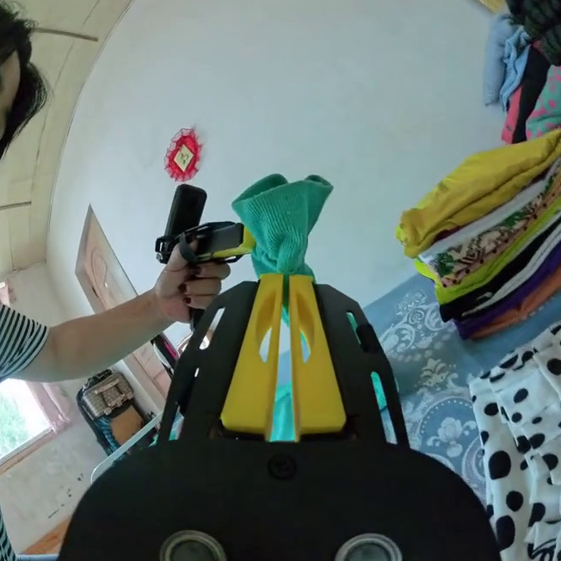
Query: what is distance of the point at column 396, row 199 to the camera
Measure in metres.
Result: Estimated at 0.92 m.
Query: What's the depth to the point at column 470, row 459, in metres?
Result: I'd say 0.19 m.
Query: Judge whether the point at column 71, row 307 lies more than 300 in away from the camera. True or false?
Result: false
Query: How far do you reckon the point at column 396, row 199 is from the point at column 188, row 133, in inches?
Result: Around 48 in, point to point.
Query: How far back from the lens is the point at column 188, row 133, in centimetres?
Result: The point at column 188, row 133 sits about 124 cm away.
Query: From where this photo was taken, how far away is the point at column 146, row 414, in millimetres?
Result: 2725 mm, roughly.
